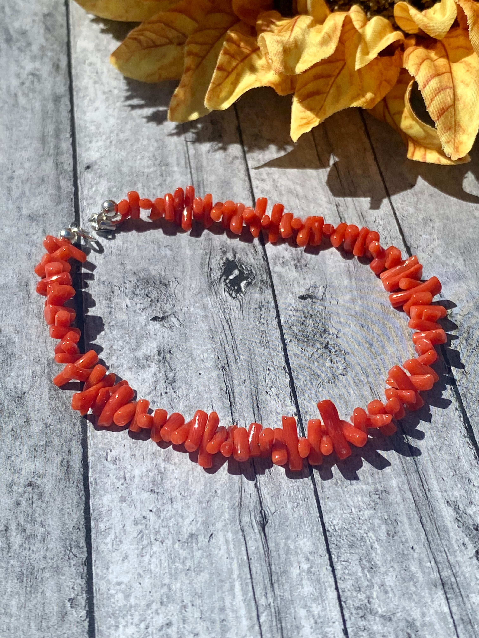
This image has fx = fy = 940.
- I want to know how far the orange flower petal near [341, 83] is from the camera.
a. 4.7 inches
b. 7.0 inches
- b
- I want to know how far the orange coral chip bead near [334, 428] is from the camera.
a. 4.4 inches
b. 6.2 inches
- b
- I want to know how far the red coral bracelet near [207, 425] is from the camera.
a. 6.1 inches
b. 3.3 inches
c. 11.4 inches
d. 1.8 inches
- a
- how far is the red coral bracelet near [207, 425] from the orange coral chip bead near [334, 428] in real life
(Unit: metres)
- 0.021 metres
